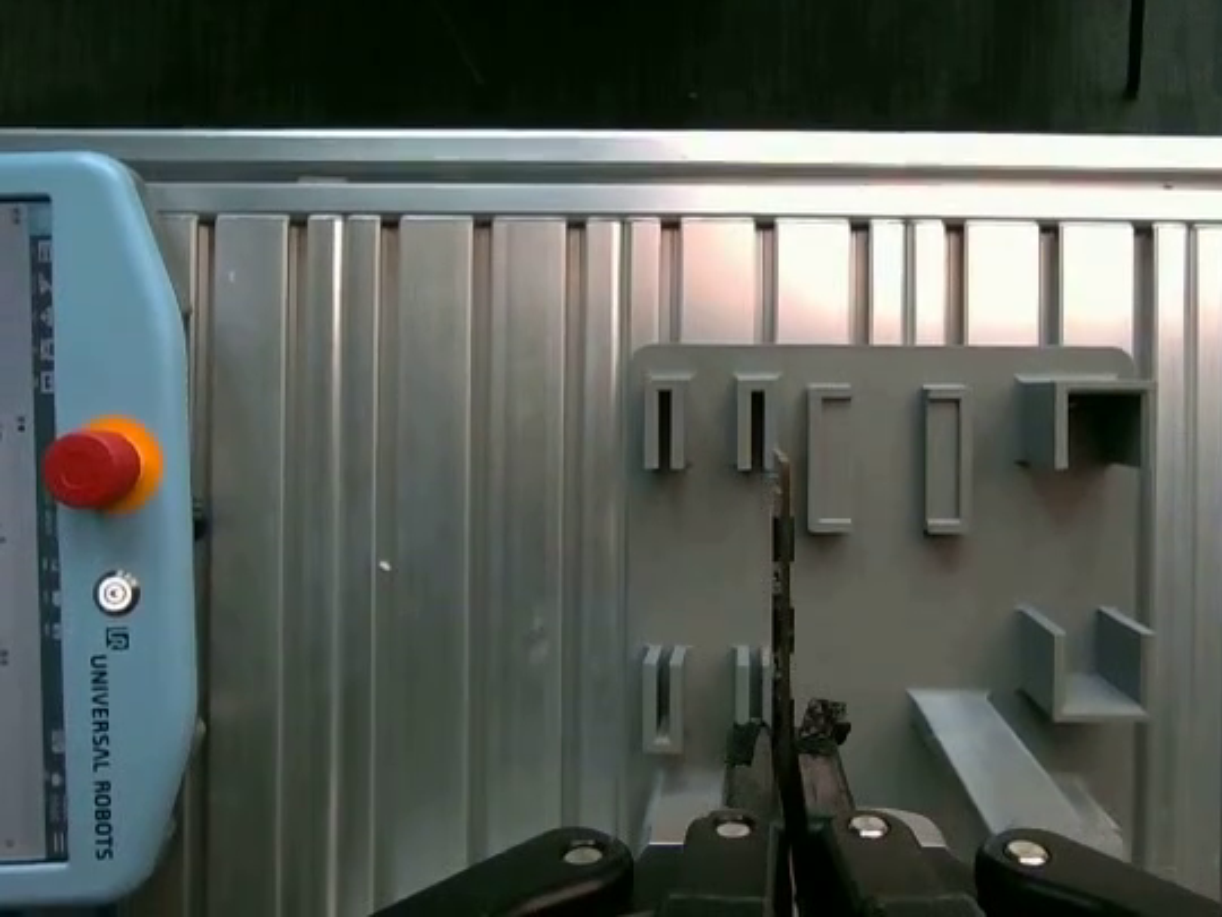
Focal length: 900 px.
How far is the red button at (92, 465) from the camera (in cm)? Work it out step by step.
Physical size ≈ 2.8 cm
Edge pixels: (92, 431), (92, 508)
Size in pixels = 508 − 431 = 77 px
Distance = focal length × physical size ÷ size in pixels = 900 × 2.8 ÷ 77 = 32.7 cm
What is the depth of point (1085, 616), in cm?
36.5
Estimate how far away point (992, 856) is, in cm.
10.6
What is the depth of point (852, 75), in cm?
118.9
